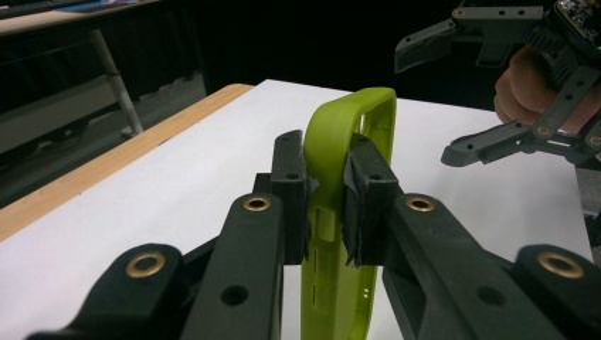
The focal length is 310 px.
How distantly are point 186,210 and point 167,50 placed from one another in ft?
7.732

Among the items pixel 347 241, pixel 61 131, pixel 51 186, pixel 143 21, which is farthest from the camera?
pixel 143 21

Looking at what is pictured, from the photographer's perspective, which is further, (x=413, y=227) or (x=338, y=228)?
(x=338, y=228)

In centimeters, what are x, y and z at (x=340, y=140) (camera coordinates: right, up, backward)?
(1.3, 1.0, -9.9)

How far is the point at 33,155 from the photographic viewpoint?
5.772ft

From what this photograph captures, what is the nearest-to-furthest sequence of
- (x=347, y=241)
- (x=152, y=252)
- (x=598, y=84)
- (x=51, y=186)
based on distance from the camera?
(x=152, y=252)
(x=347, y=241)
(x=598, y=84)
(x=51, y=186)

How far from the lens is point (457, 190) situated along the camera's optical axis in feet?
1.101

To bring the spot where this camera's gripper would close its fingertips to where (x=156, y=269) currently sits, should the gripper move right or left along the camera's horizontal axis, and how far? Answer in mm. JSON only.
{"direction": "left", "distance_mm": 38}

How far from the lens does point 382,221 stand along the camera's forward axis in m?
0.084

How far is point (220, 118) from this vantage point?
51.0 cm

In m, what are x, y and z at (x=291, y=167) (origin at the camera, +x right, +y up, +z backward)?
(-0.003, 0.001, -0.091)

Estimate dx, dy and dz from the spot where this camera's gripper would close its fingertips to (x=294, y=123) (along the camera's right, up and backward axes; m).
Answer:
(-0.019, 0.074, -0.366)

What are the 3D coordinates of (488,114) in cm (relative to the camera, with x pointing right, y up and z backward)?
(28.5, 8.5, -46.2)

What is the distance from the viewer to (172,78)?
94.99 inches

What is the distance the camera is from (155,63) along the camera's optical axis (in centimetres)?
225.5

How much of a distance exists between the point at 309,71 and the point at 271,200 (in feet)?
4.415

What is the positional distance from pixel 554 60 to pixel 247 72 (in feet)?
4.935

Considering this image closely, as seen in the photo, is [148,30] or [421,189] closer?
[421,189]

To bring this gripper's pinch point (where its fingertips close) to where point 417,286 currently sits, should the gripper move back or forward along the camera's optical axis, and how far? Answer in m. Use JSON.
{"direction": "back", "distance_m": 0.039}

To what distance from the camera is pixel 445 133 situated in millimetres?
428

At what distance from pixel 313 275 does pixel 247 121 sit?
406mm

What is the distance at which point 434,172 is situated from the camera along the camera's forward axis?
0.363m

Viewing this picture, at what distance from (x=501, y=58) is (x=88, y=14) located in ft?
4.100

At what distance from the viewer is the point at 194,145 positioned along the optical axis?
44.6 centimetres

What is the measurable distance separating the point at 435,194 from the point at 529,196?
0.313 feet

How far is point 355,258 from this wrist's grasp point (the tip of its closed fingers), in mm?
32

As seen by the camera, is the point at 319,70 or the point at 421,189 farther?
the point at 319,70
